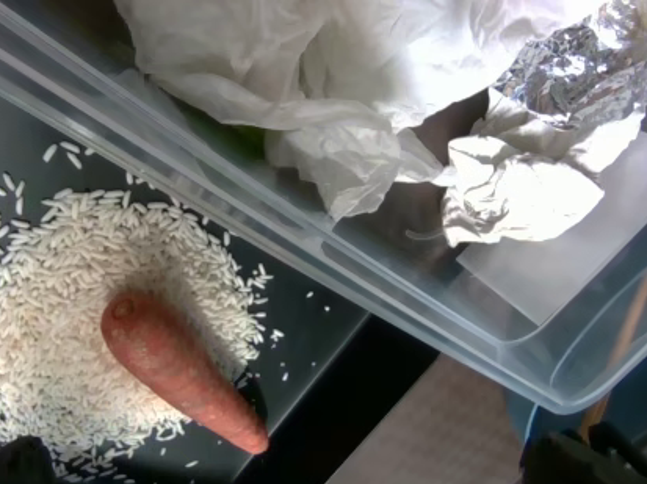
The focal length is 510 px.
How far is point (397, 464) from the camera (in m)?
0.359
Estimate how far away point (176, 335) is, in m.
0.188
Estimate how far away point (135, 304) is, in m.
0.181
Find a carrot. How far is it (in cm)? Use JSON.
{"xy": [152, 343], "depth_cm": 18.1}
